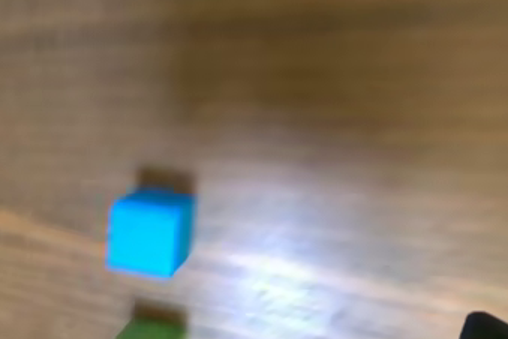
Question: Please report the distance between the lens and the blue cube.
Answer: 0.19 meters.

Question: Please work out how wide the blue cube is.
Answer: 0.03 meters.

